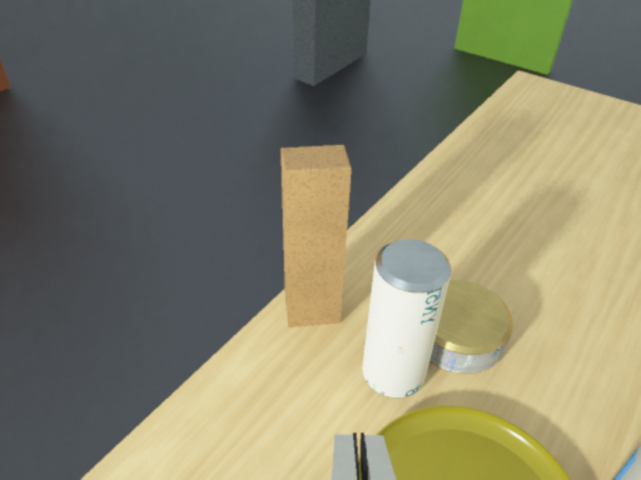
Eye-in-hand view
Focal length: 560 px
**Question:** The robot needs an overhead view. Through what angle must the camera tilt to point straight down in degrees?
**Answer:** 48

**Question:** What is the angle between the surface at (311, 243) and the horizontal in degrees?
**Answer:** 90

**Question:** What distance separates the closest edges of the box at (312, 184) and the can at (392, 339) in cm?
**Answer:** 4

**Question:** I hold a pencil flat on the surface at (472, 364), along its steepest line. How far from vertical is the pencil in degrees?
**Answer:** 0

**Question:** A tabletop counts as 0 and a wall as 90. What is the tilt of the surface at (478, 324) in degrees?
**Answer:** 0

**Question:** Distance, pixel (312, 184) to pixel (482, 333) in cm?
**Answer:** 19

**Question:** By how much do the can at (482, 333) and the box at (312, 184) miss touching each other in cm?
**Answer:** 6

